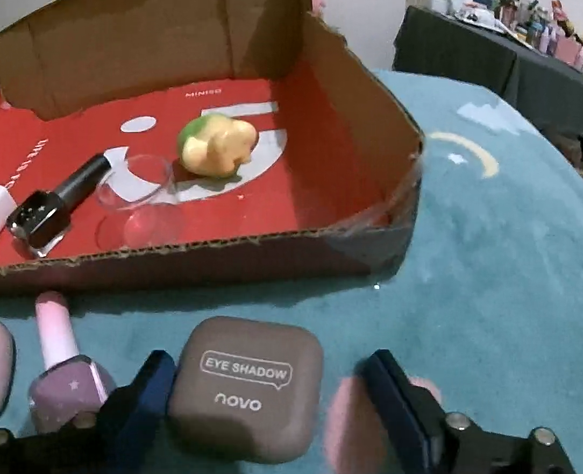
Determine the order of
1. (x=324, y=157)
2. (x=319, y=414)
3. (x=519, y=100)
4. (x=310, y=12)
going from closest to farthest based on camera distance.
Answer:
(x=319, y=414) → (x=324, y=157) → (x=310, y=12) → (x=519, y=100)

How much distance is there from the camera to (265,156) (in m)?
0.208

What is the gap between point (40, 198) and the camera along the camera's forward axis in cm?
15.1

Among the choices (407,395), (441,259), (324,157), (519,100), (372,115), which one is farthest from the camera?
(519,100)

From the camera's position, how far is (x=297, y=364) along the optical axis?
10.0 centimetres

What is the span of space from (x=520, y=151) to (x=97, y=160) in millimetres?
339

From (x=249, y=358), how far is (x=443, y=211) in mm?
140

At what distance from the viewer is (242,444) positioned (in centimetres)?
8.4

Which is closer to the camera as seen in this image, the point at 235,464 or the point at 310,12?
the point at 235,464

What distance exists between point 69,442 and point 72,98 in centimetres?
36.3

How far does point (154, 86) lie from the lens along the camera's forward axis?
0.984 ft

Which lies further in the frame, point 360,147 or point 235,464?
point 360,147

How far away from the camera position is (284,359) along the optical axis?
10.1 centimetres

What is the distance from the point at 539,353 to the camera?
114mm

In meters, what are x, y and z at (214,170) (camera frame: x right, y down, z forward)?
(-0.042, -0.037, 0.176)

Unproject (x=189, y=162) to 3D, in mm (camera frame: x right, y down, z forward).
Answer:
(-54, -41, 169)

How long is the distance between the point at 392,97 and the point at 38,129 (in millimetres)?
369

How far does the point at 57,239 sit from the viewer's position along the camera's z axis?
155 millimetres

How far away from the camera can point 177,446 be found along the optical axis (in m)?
0.093

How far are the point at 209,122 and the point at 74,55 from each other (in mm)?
238

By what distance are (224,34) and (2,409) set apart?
337 millimetres

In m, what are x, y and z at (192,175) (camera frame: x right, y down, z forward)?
(-0.060, -0.039, 0.194)

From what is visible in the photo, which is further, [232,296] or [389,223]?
[232,296]
